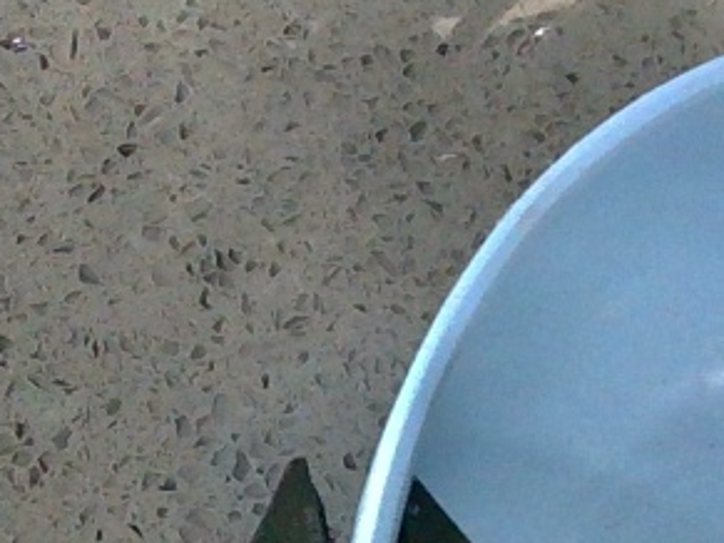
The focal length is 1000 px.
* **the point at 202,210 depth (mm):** 144
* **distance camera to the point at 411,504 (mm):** 91
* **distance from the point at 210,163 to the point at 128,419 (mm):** 40
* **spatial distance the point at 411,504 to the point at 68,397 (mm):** 58
